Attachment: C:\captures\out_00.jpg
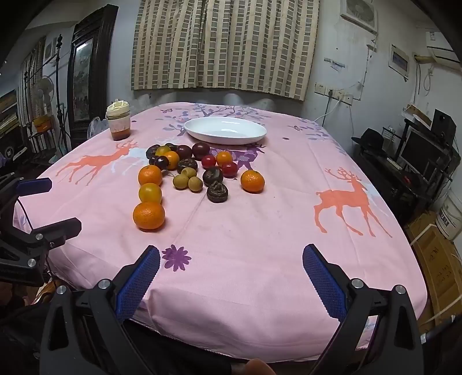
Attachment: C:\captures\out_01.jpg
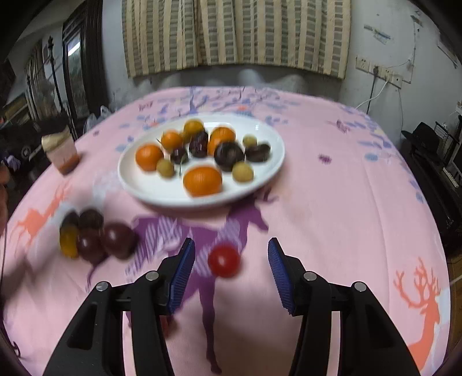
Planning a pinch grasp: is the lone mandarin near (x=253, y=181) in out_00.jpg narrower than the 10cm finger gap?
Yes
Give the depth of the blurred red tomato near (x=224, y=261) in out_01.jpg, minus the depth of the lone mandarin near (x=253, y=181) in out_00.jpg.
-15.9cm
